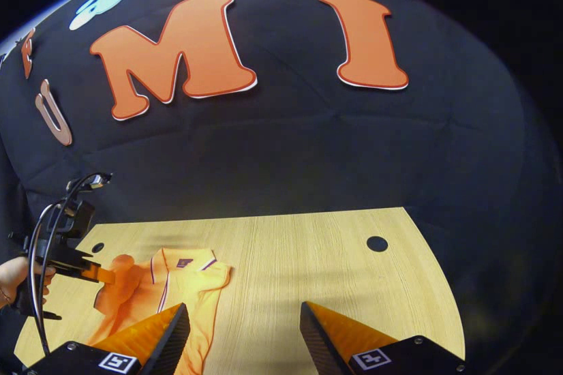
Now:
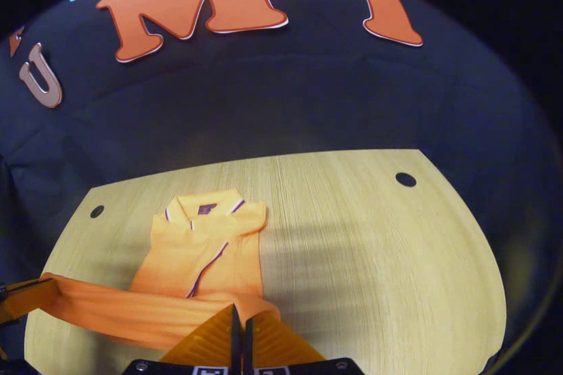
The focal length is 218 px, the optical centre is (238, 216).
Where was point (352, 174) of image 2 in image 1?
[321, 238]
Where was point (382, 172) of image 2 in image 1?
[353, 236]
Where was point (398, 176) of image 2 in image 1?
[370, 240]
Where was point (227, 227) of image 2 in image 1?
[196, 282]
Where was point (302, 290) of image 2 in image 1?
[242, 343]
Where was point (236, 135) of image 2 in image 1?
[219, 196]
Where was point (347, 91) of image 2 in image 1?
[322, 156]
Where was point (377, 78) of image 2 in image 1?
[354, 140]
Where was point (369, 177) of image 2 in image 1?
[338, 242]
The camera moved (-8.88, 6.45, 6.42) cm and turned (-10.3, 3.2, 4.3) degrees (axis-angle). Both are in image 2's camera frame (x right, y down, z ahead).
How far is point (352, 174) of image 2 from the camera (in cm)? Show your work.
Match in image 1: (321, 238)
Lens distortion: too large to triangulate
Depth ≈ 45.0 cm
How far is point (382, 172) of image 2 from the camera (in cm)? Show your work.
Match in image 1: (353, 236)
Lens distortion: too large to triangulate
Depth ≈ 43.5 cm
